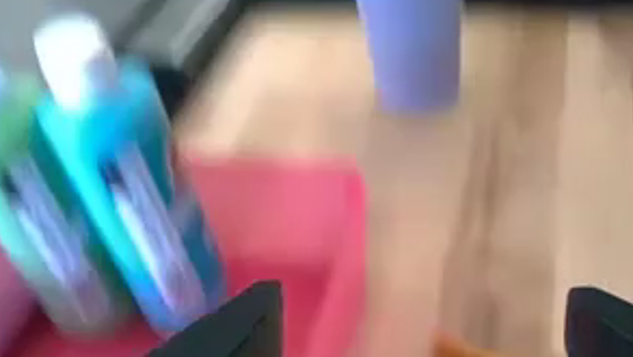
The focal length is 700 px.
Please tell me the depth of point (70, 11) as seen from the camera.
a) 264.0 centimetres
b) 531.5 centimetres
a)
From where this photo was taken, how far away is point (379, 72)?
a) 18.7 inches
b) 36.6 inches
a)
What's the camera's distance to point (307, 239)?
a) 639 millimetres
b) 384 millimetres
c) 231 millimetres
b)
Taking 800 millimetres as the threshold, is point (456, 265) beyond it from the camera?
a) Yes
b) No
b)
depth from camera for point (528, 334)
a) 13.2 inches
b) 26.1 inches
a)
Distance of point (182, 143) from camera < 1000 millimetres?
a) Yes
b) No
a)
